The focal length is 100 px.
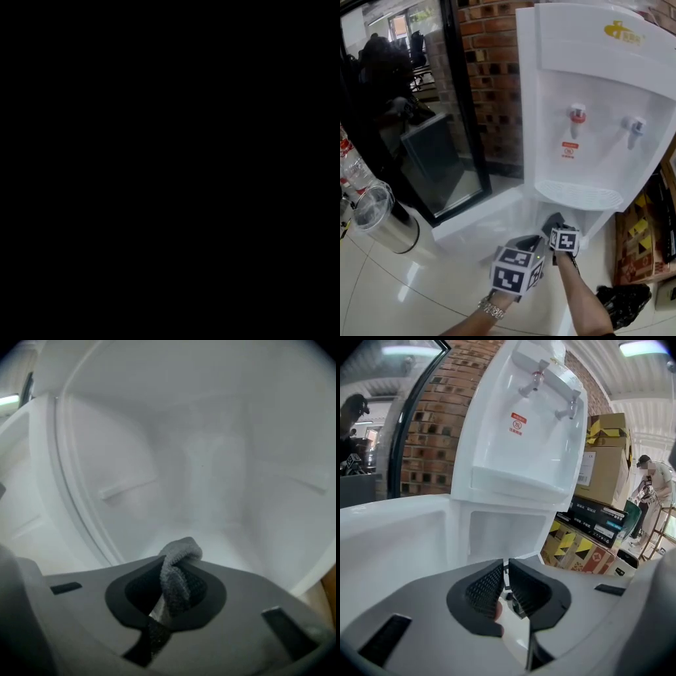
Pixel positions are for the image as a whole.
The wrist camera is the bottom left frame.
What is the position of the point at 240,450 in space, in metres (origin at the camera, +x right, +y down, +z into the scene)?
(0.120, -0.095, 0.128)

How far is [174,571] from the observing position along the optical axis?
8.0cm

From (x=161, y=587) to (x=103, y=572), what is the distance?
5.5 cm

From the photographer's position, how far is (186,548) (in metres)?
0.093

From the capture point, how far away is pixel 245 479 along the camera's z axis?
5.60 inches

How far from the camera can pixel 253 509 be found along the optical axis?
6.06 inches

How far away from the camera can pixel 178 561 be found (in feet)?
0.284

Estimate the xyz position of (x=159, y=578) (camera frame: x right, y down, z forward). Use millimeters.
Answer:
(-8, 65, 80)

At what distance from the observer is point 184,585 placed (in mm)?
76

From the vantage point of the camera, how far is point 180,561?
0.280ft

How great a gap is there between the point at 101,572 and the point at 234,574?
0.313 ft

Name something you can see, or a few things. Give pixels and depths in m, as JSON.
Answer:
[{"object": "grey cloth", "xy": [180, 556], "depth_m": 0.088}]

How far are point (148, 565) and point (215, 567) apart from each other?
0.181ft

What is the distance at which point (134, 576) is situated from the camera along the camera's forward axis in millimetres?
60
